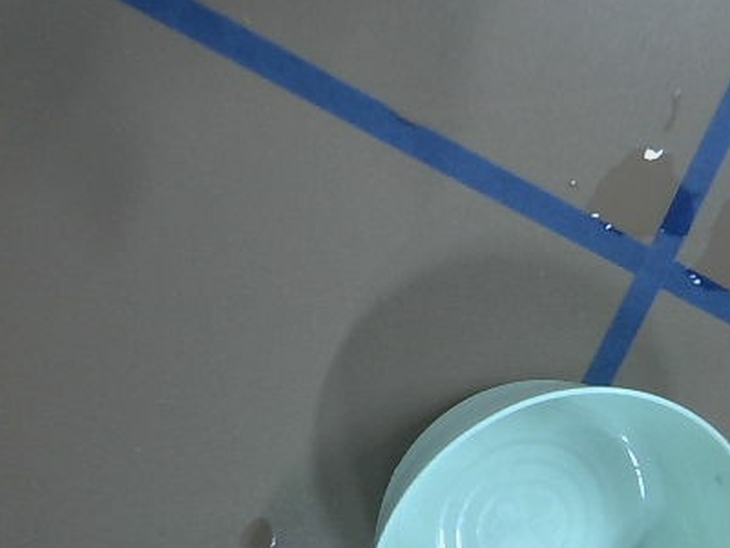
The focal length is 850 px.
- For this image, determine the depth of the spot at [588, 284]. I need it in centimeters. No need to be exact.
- Approximately 30cm.
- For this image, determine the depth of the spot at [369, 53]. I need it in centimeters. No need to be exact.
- Approximately 28cm.
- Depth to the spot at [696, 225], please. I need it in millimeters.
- Approximately 300mm.
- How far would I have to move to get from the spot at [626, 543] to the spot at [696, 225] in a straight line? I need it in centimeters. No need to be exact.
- Approximately 12cm.
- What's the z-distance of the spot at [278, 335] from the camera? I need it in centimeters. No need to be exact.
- Approximately 29cm.
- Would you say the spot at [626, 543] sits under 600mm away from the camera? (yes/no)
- Yes.
